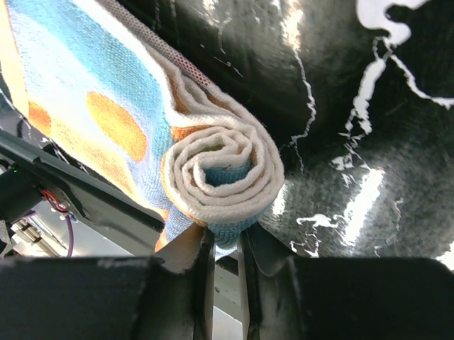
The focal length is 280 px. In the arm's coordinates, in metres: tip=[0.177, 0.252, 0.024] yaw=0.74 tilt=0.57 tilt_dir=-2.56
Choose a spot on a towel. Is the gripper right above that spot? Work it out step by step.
Towel: at (93, 79)
Spot straight below the gripper: (242, 189)
Gap right in the picture ≈ -0.073 m
Gap up in the picture ≈ 0.056 m
Picture right, in the arm's axes = (cos(yaw), sin(yaw)) = (cos(0.74), sin(0.74)) = (0.738, 0.674)
Picture up, in the arm's axes = (-sin(yaw), cos(yaw)) = (-0.674, 0.738)
Move = gap right · picture right + gap up · picture up = -0.073 · (0.738, 0.674) + 0.056 · (-0.674, 0.738) = (-0.092, -0.008) m
Goal = tip + move = (0.177, 0.252) + (-0.092, -0.008) = (0.085, 0.244) m
Distance to move = √((-0.092)² + (-0.008)²) = 0.092 m
Lined up (within 0.02 m)? 0.092 ≥ 0.02, so no
